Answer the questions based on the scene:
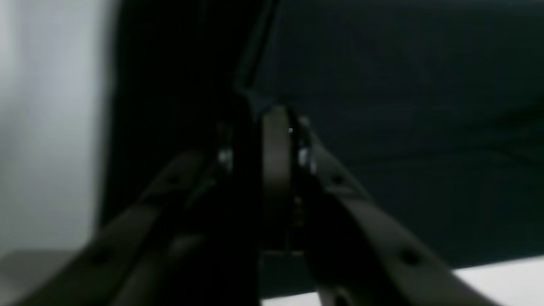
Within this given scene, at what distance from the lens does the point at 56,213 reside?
6.46 inches

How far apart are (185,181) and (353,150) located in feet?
0.40

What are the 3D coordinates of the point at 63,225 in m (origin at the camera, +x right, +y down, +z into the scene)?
(-0.102, 0.035, 0.165)

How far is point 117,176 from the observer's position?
16.9 centimetres

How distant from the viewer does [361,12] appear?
0.20 m

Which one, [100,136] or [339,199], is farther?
[100,136]

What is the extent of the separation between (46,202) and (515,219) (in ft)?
0.92

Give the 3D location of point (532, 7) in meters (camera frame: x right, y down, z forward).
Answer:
(0.176, -0.098, 0.230)

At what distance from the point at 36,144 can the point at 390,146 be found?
0.599 ft

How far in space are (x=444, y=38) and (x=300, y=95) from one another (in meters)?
0.11

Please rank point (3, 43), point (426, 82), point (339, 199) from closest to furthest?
point (339, 199) → point (3, 43) → point (426, 82)

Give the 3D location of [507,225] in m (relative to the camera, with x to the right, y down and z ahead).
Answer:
(0.155, 0.048, 0.234)

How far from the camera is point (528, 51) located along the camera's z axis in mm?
232

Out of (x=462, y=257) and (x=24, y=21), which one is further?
(x=462, y=257)

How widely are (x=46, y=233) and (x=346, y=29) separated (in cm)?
19.4

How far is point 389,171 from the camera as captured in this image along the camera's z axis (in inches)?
7.61

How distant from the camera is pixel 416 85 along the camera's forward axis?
0.21 m

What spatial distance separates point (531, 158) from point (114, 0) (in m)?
0.28

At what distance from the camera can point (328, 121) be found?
0.18 meters

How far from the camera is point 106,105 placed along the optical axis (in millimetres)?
168

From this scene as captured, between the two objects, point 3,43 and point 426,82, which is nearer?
point 3,43

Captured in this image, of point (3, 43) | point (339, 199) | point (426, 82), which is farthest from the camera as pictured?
point (426, 82)

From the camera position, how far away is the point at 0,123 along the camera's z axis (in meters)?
0.16
